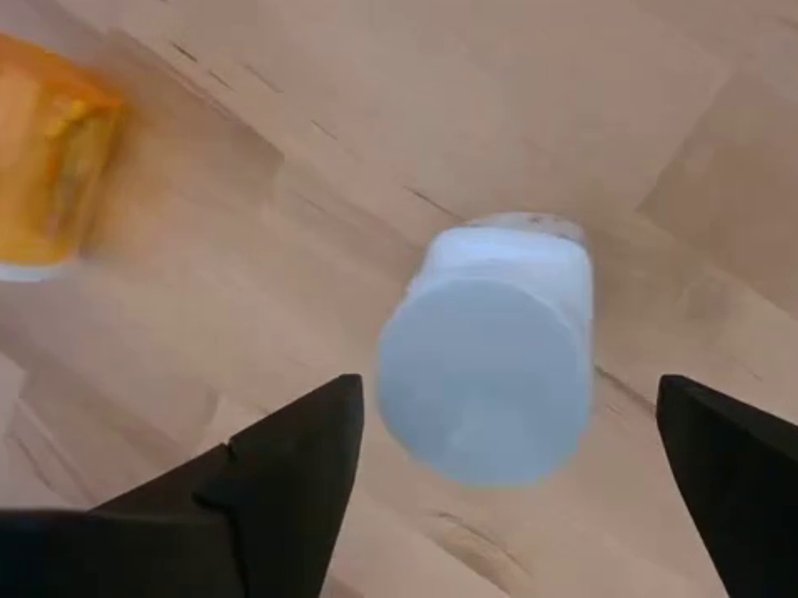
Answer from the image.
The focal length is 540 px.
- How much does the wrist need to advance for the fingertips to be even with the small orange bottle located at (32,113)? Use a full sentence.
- Counting only the direction the gripper points, the small orange bottle located at (32,113) is ahead of the jaw tips by 75 mm.
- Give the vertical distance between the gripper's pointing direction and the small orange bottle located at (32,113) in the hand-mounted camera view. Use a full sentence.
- Seen from the wrist camera, the small orange bottle located at (32,113) sits off the gripper axis vertically, at 52 mm up.
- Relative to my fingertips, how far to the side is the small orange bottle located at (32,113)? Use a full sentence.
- The lateral offset of the small orange bottle located at (32,113) from the gripper fingertips is 141 mm to the left.
